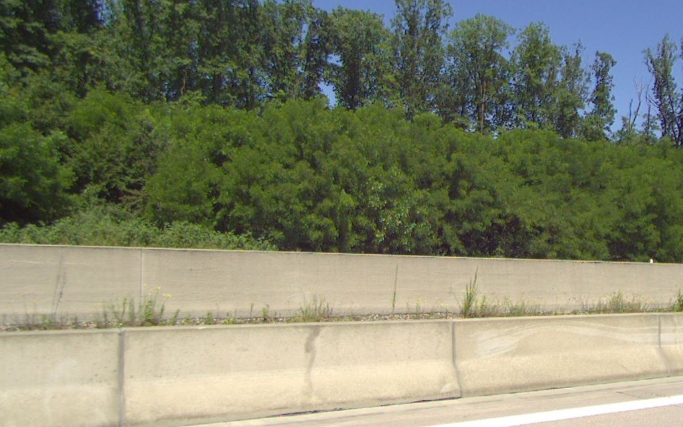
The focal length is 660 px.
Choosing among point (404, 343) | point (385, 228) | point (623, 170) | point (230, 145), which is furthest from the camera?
point (623, 170)

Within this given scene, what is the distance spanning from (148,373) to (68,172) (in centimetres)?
3417

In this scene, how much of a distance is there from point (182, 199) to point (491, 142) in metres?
18.4

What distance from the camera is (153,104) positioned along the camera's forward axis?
4796cm

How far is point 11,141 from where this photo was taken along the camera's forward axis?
94.6ft

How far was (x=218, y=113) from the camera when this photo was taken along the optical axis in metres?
37.8

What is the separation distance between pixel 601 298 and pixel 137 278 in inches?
305

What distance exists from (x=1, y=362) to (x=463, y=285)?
6.53m

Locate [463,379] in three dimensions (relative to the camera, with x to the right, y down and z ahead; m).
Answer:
(1.38, 1.81, 7.29)

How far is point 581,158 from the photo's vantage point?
4504 centimetres

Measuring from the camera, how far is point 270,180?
33.1 meters

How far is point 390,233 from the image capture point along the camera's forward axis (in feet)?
109

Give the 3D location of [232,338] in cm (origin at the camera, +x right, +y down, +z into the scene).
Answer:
(-102, 115, 639)

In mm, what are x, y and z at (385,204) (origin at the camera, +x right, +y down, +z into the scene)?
(2181, -400, 32063)

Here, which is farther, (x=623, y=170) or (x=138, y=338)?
(x=623, y=170)

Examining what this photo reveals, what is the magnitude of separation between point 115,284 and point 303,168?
23.3 m

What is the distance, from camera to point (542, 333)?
26.2 feet

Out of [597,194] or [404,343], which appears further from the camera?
[597,194]

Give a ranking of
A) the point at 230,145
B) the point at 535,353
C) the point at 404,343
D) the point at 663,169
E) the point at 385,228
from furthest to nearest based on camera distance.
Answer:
the point at 663,169, the point at 230,145, the point at 385,228, the point at 535,353, the point at 404,343

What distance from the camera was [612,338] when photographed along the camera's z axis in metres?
8.49

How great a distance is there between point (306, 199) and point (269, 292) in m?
22.2

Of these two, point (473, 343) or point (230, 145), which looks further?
point (230, 145)

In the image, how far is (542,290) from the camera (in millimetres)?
10930
